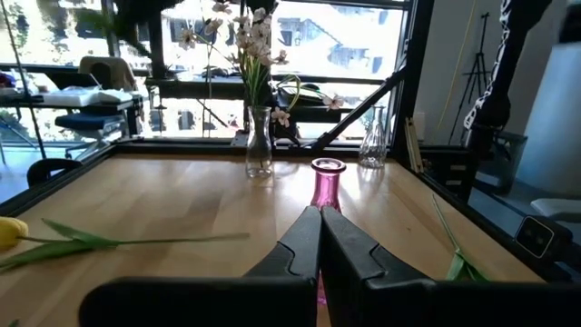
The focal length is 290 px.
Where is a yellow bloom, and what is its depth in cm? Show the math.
Pixel: (13, 226)
Opposite edges: (14, 218), (14, 246)
Size in the image = 246 − 218 = 28 px
True size ≈ 3.6 cm
Distance = focal length × true size ÷ size in the image = 290 × 3.6 ÷ 28 = 37.3 cm
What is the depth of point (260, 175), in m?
0.639
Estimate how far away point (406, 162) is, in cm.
76.1
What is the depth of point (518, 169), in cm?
309.6
